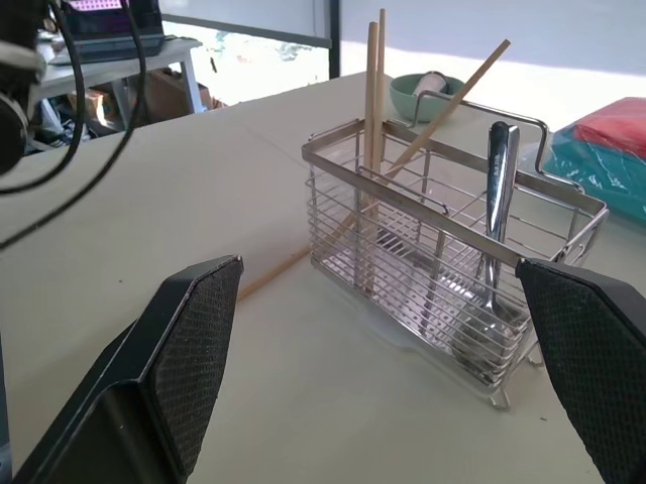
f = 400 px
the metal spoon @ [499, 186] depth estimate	11.0 in.
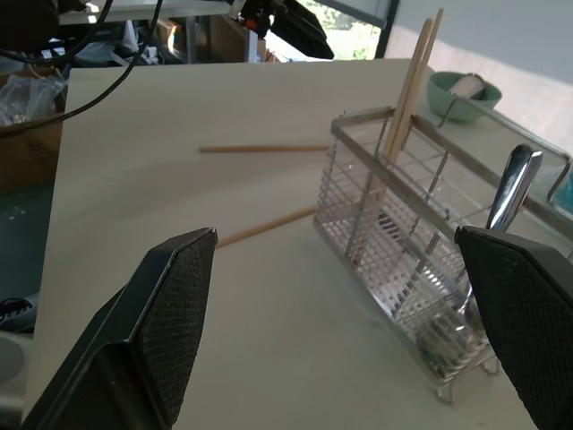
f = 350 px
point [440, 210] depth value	9.0 in.
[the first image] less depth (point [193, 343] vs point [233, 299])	Point [193, 343].
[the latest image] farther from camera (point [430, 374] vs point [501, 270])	Point [430, 374].
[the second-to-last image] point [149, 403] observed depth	2.3 in.
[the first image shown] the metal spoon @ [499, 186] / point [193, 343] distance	10.3 in.
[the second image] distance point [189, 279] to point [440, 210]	7.6 in.
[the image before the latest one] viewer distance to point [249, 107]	30.4 in.
